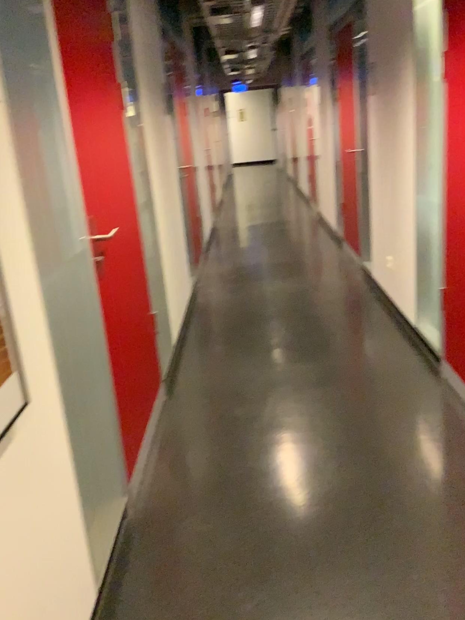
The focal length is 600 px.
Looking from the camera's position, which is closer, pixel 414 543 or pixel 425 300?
pixel 414 543

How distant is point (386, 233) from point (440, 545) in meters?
2.69

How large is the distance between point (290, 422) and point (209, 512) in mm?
735

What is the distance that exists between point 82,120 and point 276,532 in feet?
5.13

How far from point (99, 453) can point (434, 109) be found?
7.72 ft

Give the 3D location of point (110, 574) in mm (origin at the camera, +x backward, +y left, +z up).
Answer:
(-1911, 380, -824)

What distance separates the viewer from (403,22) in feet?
11.3

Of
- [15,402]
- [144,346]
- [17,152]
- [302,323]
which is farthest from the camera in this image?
[302,323]

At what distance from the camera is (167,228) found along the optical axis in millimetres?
3894

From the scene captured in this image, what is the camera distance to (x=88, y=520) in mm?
1886

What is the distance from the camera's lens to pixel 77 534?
62.8 inches

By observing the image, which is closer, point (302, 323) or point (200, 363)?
point (200, 363)

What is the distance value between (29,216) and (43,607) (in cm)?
89

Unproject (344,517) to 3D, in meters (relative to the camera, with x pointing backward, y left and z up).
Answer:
(-2.16, -0.40, -0.74)

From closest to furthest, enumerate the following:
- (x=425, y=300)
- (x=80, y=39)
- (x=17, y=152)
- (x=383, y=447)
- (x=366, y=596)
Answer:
1. (x=17, y=152)
2. (x=366, y=596)
3. (x=80, y=39)
4. (x=383, y=447)
5. (x=425, y=300)

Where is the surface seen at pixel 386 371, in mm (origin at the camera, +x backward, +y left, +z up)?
(-3282, -846, -337)

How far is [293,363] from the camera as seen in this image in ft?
11.6

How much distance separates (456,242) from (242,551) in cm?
175

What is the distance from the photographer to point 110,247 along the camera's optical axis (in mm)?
2195

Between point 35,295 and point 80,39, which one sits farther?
point 80,39

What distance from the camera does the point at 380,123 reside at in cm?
417

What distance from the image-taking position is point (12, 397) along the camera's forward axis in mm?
1217

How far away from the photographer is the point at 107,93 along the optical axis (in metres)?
2.34
